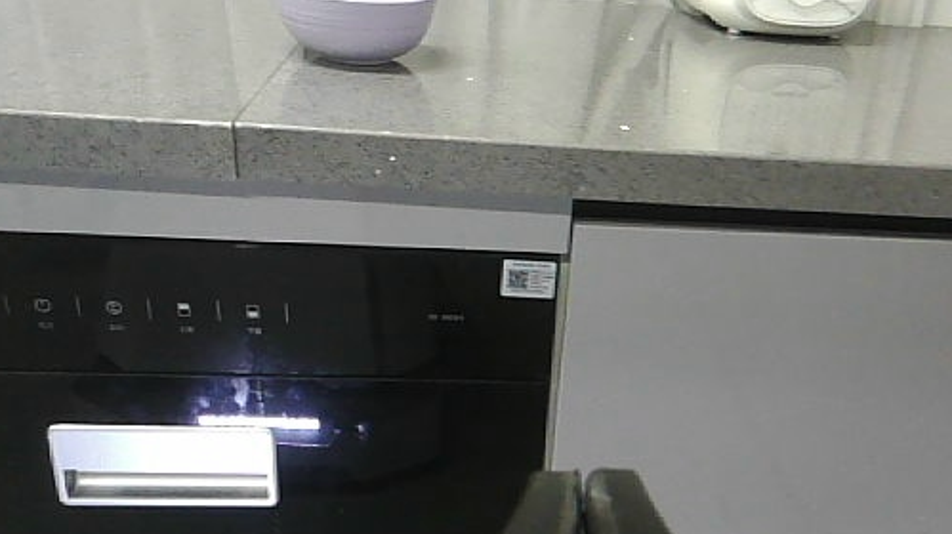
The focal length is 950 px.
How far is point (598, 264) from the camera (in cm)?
70.8
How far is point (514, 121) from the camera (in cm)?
69.5
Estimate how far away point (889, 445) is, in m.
0.812
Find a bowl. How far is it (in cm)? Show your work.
Pixel: (348, 18)
Edge pixels: (281, 16), (430, 21)
Apparent size = √((430 - 281)² + (21 - 16)²) = 149 px
Physical size ≈ 11.6 cm
Distance = focal length × physical size / apparent size = 950 × 11.6 / 149 = 74.0 cm
